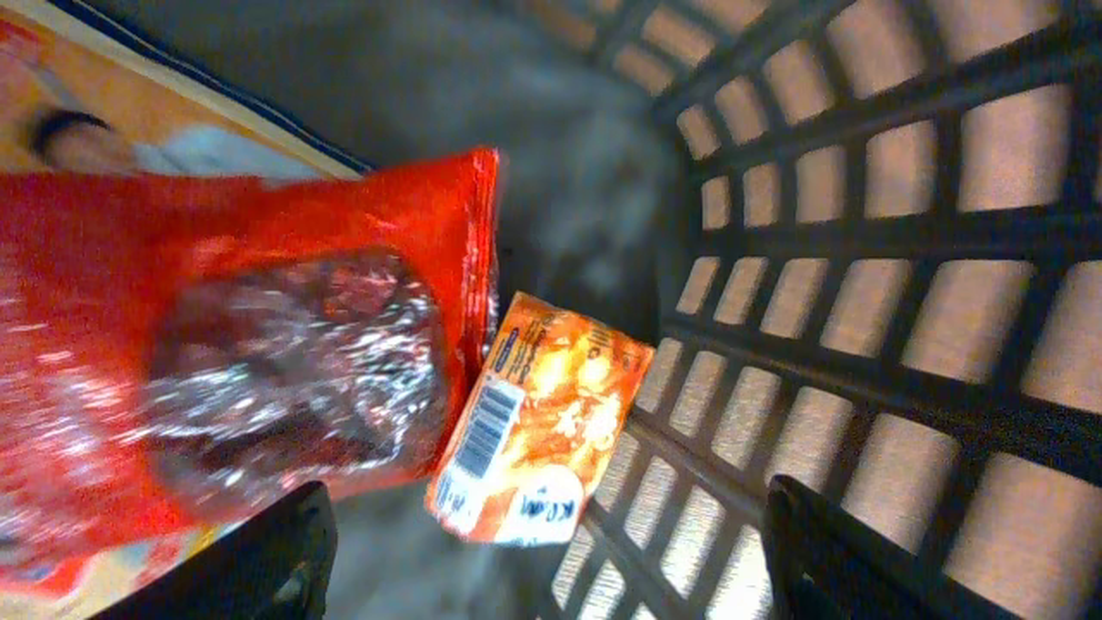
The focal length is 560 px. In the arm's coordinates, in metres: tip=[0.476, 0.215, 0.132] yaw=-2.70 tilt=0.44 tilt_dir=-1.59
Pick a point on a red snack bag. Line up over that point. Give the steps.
Red snack bag: at (247, 321)
Spot straight below the gripper: (501, 414)
Error right in the picture ≈ -0.065 m
Error up in the picture ≈ 0.028 m
Picture right, in the arm's axes = (cos(yaw), sin(yaw)) = (cos(-2.70), sin(-2.70)) = (-0.904, -0.427)
Picture up, in the arm's axes = (-sin(yaw), cos(yaw)) = (0.427, -0.904)
Move = error right × picture right + error up × picture up = -0.065 × (-0.904, -0.427) + 0.028 × (0.427, -0.904) = (0.071, 0.002) m
Goal = tip + move = (0.476, 0.215) + (0.071, 0.002) = (0.547, 0.217) m
Length of the move = √(0.071² + 0.002²) = 0.071 m
Lined up before the move (within 0.02 m)? 0.071 ≥ 0.02, so no
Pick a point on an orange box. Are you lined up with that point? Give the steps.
Orange box: at (553, 395)
Spot straight below the gripper: (501, 414)
Error right in the picture ≈ 0.015 m
Error up in the picture ≈ 0.005 m
Picture right, in the arm's axes = (cos(yaw), sin(yaw)) = (cos(-2.70), sin(-2.70)) = (-0.904, -0.427)
Picture up, in the arm's axes = (-sin(yaw), cos(yaw)) = (0.427, -0.904)
Move = error right × picture right + error up × picture up = 0.015 × (-0.904, -0.427) + 0.005 × (0.427, -0.904) = (-0.011, -0.011) m
Goal = tip + move = (0.476, 0.215) + (-0.011, -0.011) = (0.465, 0.204) m
Length of the move = √((-0.011)² + (-0.011)²) = 0.016 m
Lined up (within 0.02 m)? 0.016 < 0.02, so yes
